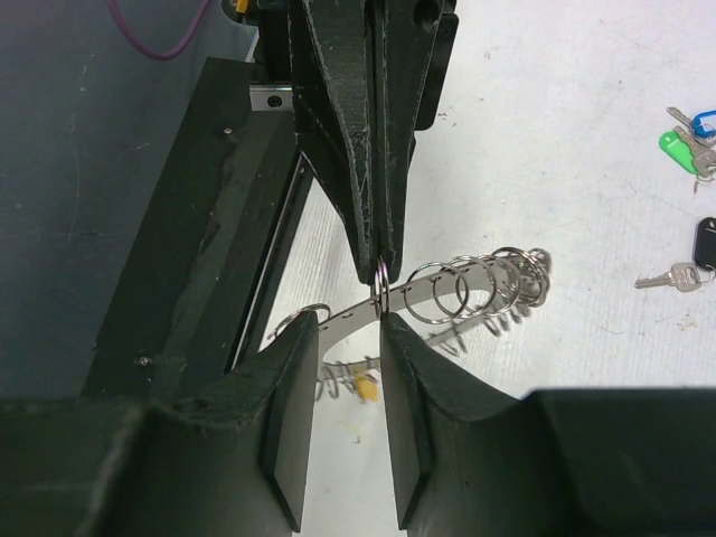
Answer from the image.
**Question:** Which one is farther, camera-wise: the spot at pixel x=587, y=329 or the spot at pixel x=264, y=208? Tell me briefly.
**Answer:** Probably the spot at pixel x=264, y=208.

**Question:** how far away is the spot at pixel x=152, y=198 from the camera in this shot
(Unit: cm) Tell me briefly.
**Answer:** 45 centimeters or so.

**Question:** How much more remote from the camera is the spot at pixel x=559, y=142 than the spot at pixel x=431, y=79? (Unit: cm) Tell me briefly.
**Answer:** Roughly 24 centimeters.

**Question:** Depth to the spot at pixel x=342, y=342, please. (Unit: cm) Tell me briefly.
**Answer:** 39 centimeters from the camera.

